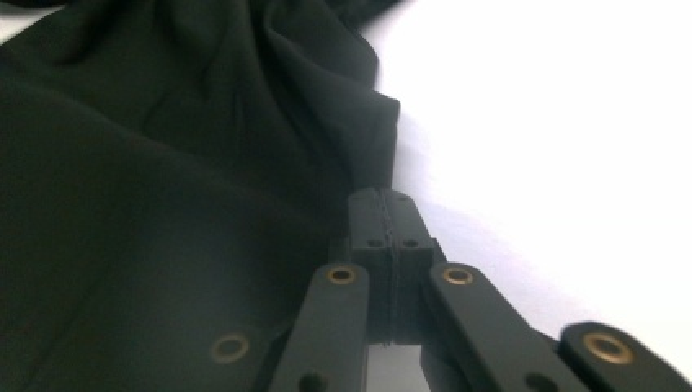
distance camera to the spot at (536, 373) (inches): 1.8
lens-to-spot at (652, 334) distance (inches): 4.2
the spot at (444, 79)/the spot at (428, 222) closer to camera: spot at (428, 222)
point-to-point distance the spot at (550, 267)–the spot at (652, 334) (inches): 1.3
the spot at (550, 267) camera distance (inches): 4.6
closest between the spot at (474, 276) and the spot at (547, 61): spot at (474, 276)
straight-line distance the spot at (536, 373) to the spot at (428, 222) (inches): 3.2
